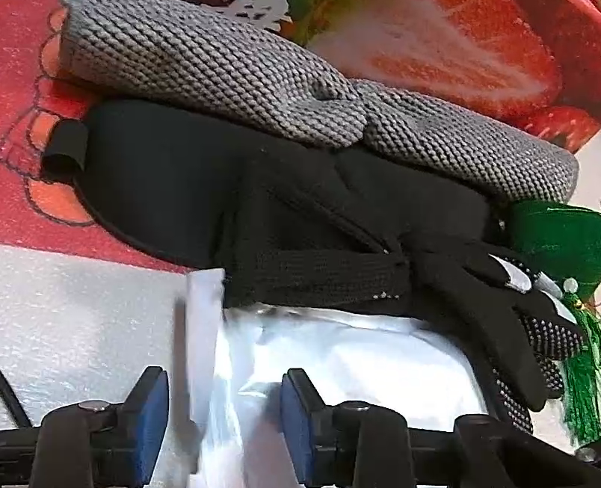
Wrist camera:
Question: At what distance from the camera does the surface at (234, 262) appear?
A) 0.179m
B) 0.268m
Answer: A)

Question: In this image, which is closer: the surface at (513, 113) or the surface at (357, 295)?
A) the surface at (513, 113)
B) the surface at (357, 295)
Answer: B)

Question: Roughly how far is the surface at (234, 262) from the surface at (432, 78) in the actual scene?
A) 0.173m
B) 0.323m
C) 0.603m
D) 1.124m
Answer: A)

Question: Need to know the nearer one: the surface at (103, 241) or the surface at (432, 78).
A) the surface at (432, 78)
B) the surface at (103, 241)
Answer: B)

